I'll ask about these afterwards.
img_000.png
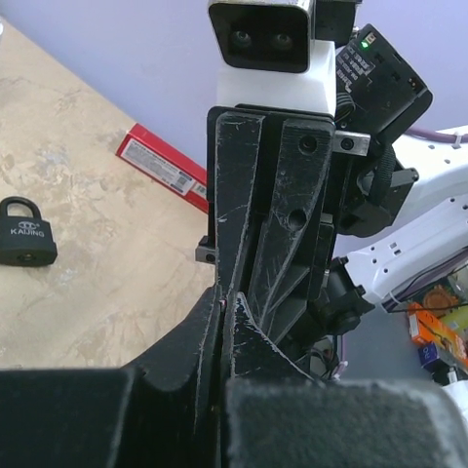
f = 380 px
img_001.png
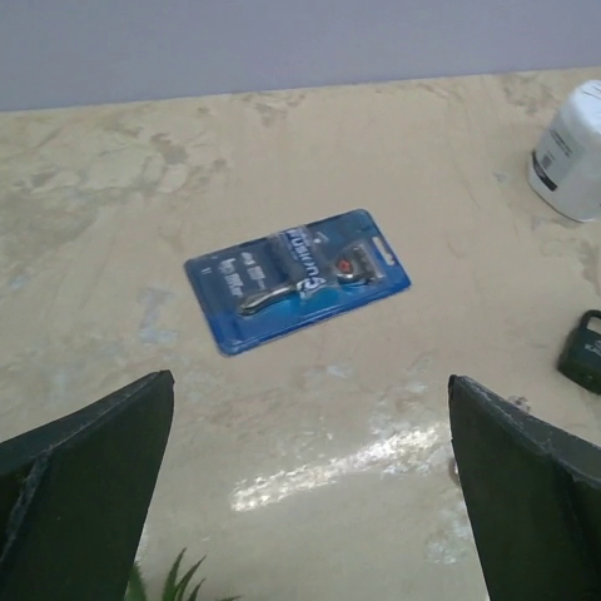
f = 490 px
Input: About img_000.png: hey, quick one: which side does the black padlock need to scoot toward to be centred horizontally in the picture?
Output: right
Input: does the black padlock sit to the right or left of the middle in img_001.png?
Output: right
